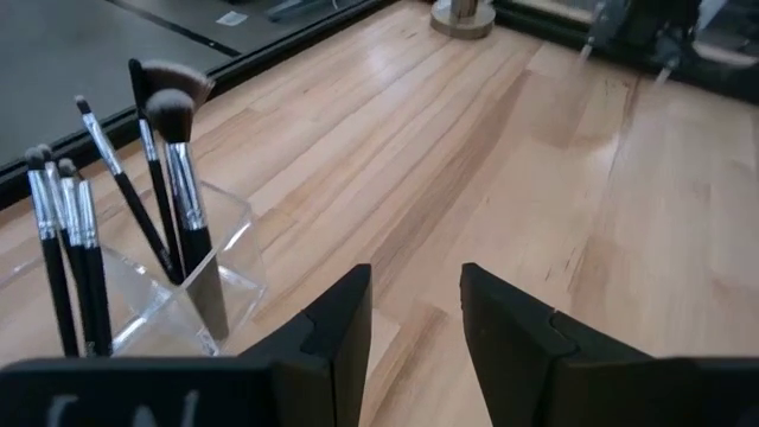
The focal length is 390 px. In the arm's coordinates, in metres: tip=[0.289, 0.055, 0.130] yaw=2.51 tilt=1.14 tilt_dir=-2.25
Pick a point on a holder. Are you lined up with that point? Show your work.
Holder: pixel (219, 279)
Spot straight below the gripper: below the picture
Error right in the picture ≈ -0.092 m
Error up in the picture ≈ 0.063 m
Picture right, in the arm's axes = (cos(yaw), sin(yaw)) = (cos(2.51), sin(2.51)) = (-0.807, 0.590)
Picture up, in the arm's axes = (-sin(yaw), cos(yaw)) = (-0.590, -0.807)
Move = error right * picture right + error up * picture up = -0.092 * (-0.807, 0.590) + 0.063 * (-0.590, -0.807) = (0.037, -0.105) m
Target = tip + move = (0.289, 0.055) + (0.037, -0.105) = (0.326, -0.050) m
Length of the move = sqrt(0.037^2 + (-0.105)^2) = 0.111 m
Lined up (within 0.02 m)? 0.111 >= 0.02, so no
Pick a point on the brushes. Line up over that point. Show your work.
Brushes: pixel (186, 187)
Spot straight below the gripper: below the picture
Error right in the picture ≈ -0.110 m
Error up in the picture ≈ 0.091 m
Picture right, in the arm's axes = (cos(yaw), sin(yaw)) = (cos(2.51), sin(2.51)) = (-0.807, 0.590)
Picture up, in the arm's axes = (-sin(yaw), cos(yaw)) = (-0.590, -0.807)
Move = error right * picture right + error up * picture up = -0.110 * (-0.807, 0.590) + 0.091 * (-0.590, -0.807) = (0.035, -0.138) m
Target = tip + move = (0.289, 0.055) + (0.035, -0.138) = (0.324, -0.083) m
Length of the move = sqrt(0.035^2 + (-0.138)^2) = 0.142 m
Already lined up (within 0.02 m)? 0.142 >= 0.02, so no
